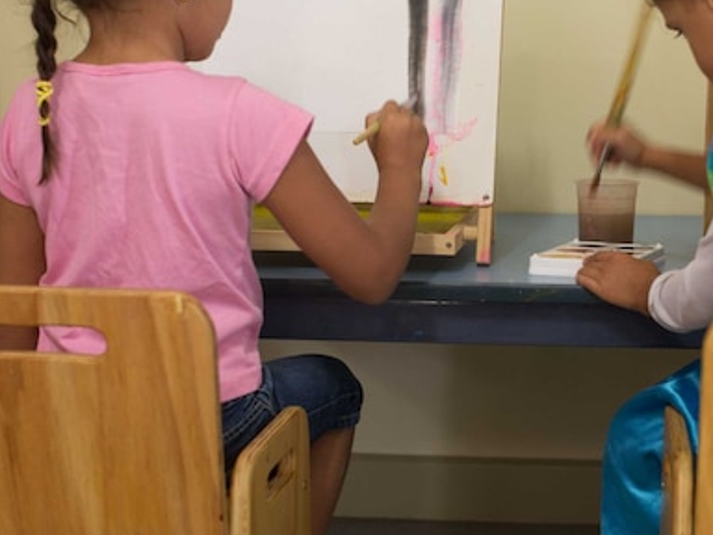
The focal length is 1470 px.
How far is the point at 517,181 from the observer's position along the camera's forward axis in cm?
257

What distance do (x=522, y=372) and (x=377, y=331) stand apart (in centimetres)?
85

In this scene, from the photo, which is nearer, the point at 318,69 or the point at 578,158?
the point at 318,69

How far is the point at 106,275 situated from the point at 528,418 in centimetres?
121

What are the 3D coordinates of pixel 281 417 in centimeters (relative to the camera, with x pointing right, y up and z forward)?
(-9, -17, 171)

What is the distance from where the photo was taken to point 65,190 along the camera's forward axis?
1650mm

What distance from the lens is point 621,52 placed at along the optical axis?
2.50 meters

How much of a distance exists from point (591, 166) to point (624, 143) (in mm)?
469

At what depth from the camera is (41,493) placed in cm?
159

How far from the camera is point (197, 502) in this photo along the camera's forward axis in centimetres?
156

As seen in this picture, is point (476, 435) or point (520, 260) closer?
point (520, 260)

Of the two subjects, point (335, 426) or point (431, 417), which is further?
point (431, 417)

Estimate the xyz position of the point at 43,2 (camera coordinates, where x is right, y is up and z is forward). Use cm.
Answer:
(-33, 28, 162)

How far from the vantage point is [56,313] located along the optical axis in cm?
150

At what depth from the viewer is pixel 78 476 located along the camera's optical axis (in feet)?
5.17

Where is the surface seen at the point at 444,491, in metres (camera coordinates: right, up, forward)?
(0.16, -0.41, 2.69)

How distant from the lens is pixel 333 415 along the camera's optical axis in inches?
74.6

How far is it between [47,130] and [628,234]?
84 cm

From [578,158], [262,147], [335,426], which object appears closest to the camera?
[262,147]

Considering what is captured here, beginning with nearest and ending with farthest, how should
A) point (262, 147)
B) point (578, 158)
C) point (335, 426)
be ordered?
point (262, 147) → point (335, 426) → point (578, 158)

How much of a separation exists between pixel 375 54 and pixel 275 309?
0.40 metres

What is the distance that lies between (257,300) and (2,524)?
374 mm

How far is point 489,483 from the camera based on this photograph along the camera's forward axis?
2678 millimetres
